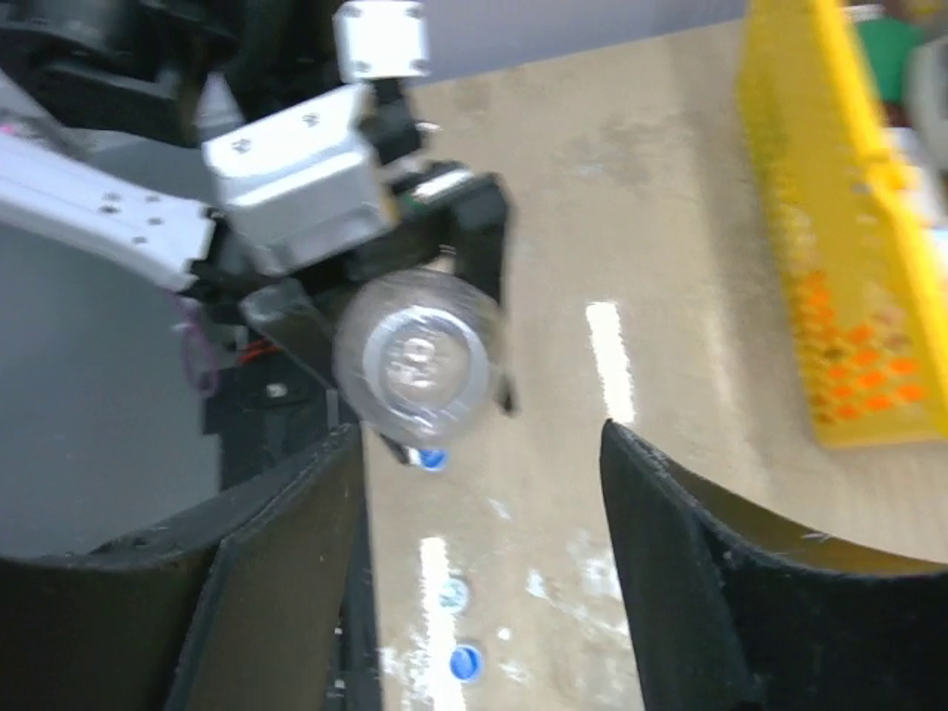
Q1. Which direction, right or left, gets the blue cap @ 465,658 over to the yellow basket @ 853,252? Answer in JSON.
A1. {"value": "right"}

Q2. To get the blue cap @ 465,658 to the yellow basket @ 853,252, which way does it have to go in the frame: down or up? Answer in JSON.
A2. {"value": "up"}

